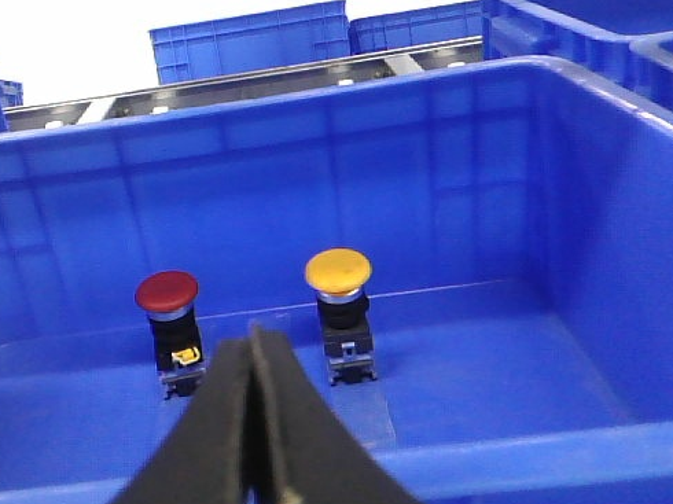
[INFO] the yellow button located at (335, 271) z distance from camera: 15.6 inches
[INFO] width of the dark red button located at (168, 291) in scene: 1.5 inches
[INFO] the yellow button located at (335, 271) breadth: 1.5 inches
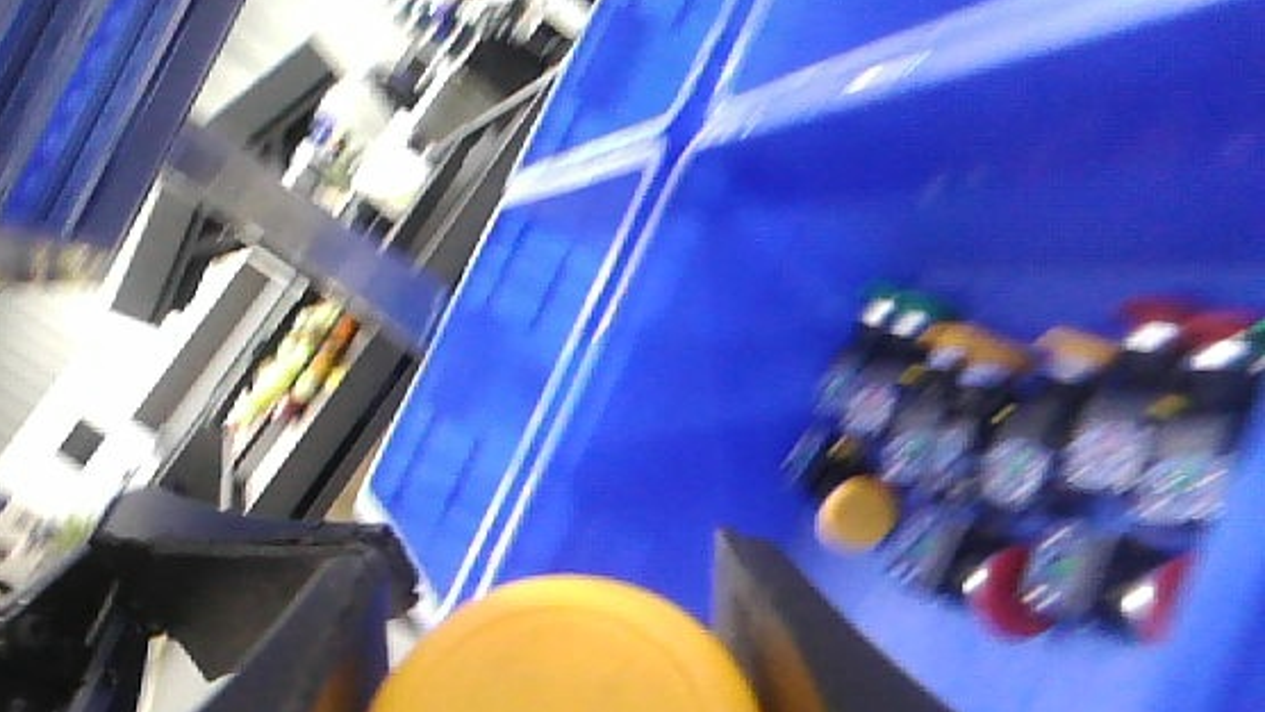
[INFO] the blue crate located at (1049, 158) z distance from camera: 17.3 inches
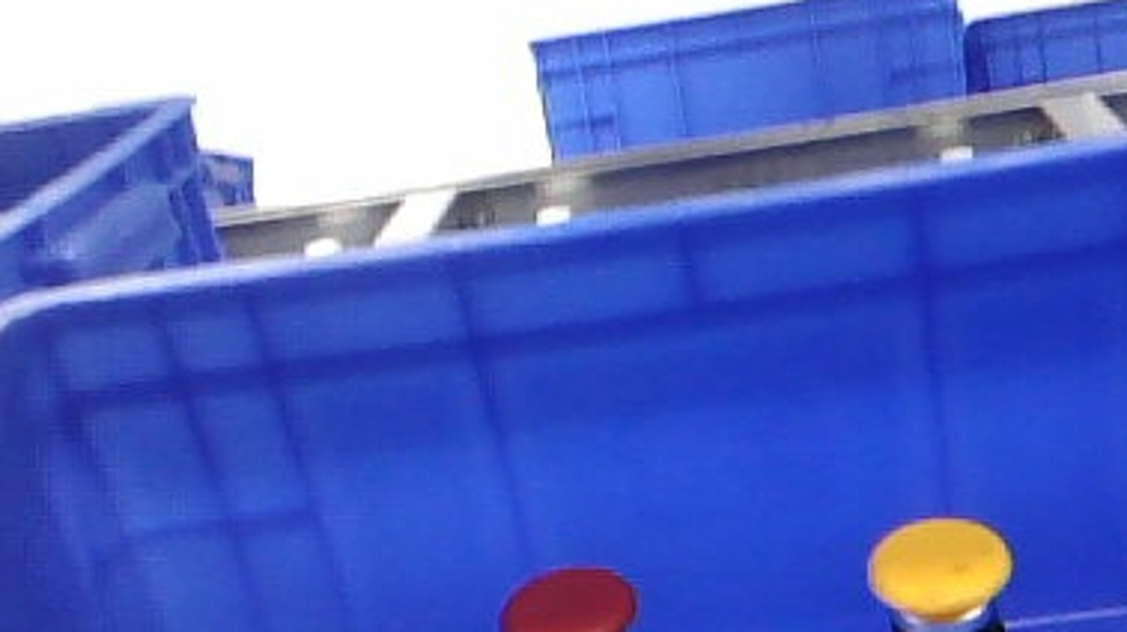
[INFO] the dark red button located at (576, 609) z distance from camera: 16.2 inches
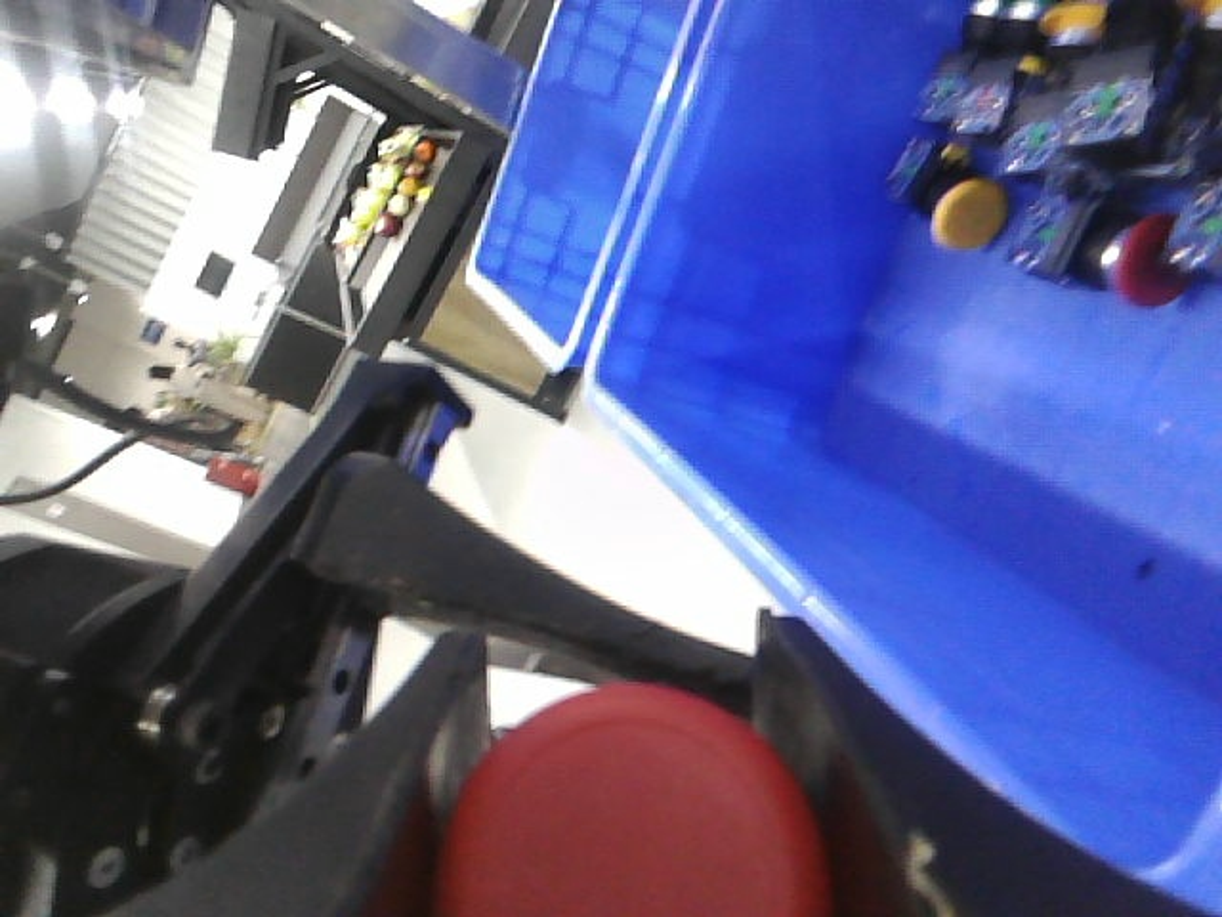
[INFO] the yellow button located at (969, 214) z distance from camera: 19.5 inches
